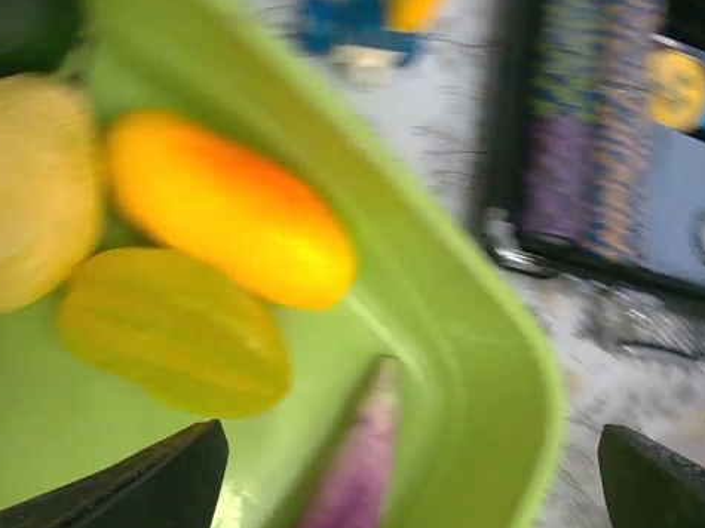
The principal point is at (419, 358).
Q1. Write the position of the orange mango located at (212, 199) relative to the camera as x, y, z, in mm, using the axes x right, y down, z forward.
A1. -82, -63, 252

